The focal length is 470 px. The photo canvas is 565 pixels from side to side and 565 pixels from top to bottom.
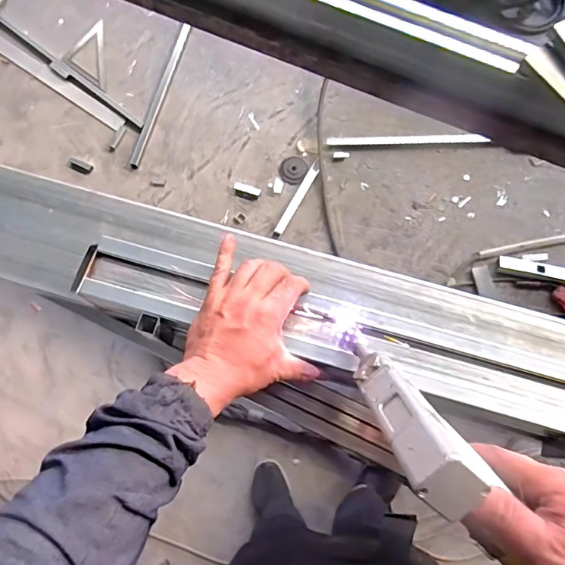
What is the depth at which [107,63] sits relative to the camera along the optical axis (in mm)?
1591

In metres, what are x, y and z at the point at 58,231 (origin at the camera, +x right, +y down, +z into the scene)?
(-0.292, -0.067, 0.616)

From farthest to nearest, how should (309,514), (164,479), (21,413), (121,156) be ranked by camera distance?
(121,156) > (21,413) > (309,514) > (164,479)

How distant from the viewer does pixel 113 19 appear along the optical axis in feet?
5.29

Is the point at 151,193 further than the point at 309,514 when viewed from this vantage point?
Yes

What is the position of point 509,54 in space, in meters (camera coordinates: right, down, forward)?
(0.338, -0.340, 0.703)

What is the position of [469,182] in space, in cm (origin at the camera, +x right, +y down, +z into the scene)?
(58.9, -31.4, 149.0)

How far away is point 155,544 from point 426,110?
1245 mm

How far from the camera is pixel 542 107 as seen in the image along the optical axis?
28.32 inches

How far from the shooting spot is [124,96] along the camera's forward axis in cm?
155.6

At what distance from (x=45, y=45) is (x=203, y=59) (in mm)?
538

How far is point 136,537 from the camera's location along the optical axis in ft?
1.21

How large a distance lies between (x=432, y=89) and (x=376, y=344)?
1.657 feet

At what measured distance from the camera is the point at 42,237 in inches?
24.13

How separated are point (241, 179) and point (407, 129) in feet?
1.84

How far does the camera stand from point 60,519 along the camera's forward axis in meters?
0.33

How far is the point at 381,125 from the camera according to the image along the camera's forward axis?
5.038 feet

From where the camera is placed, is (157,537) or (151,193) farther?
(151,193)

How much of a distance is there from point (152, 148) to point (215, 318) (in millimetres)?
1213

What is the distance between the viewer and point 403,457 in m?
0.29

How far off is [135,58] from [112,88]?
5.34 inches

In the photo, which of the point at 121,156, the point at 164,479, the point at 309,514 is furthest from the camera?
the point at 121,156

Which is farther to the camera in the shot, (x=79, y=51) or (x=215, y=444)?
(x=79, y=51)
